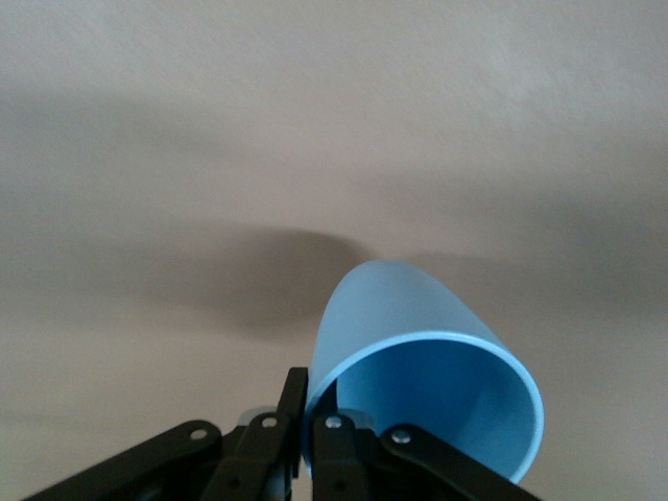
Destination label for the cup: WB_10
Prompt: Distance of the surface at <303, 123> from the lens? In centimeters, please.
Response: 23.2

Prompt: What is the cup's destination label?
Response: The cup's destination label is WB_10.

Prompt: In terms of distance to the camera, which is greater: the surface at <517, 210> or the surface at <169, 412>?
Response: surface at <169, 412>

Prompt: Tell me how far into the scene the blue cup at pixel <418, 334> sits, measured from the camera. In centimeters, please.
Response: 11.7

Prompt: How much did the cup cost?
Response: Can't tell from the photo.

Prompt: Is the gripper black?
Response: Yes, the gripper is black.

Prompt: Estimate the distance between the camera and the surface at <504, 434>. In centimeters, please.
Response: 14.2

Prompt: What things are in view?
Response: A blue cup, black gripper fingers, and a plain pale surface.

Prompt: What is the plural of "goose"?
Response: Geese.

